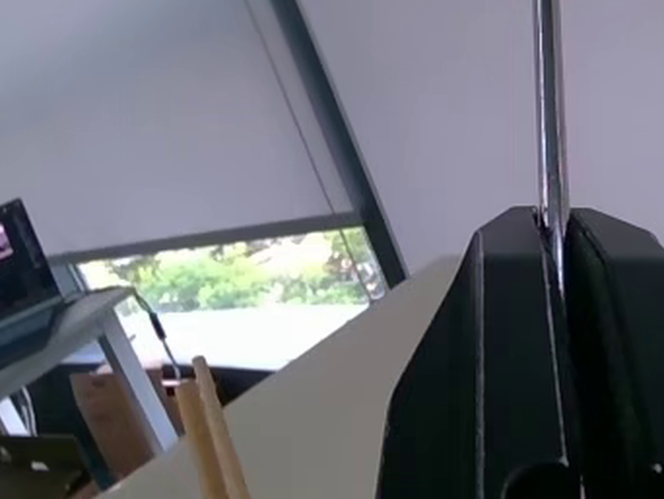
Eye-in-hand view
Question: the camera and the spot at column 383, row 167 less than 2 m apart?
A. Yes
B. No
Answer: A

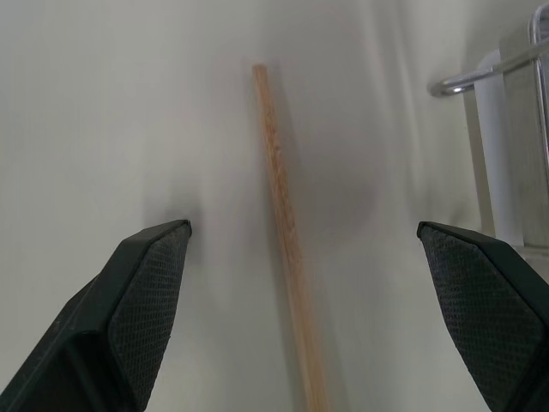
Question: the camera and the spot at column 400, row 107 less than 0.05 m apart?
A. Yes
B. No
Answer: B

